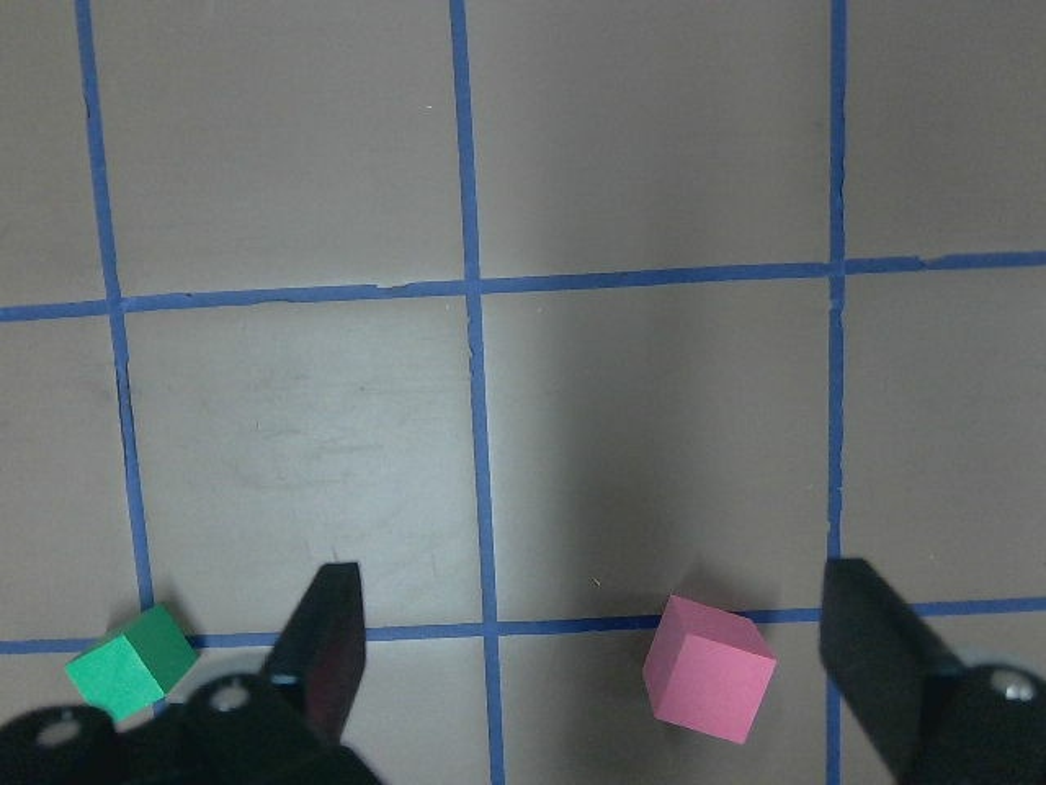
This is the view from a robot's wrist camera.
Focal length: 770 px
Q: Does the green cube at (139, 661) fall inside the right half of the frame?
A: no
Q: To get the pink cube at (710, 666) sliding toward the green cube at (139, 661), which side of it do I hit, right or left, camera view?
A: right
